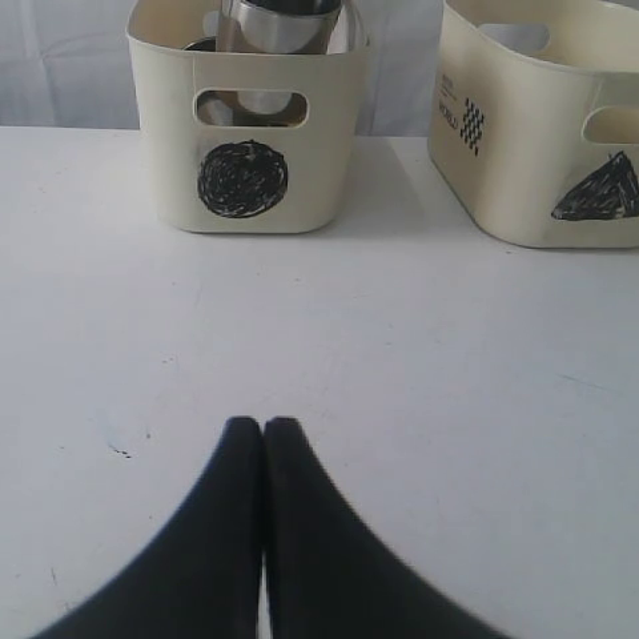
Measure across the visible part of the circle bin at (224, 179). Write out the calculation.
Actual size ≈ 15.5 cm
Opposite edges: (140, 116), (357, 116)
Apparent size = 357 - 140 = 217 px
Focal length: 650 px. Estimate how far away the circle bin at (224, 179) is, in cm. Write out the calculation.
Depth = focal length × actual size / apparent size = 650 × 15.5 / 217 = 46.4 cm
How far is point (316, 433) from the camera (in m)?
0.346
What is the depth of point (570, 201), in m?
0.479
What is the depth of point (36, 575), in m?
0.274
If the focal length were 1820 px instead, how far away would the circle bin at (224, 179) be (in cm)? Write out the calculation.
Depth = focal length × actual size / apparent size = 1820 × 15.5 / 217 = 130.0 cm
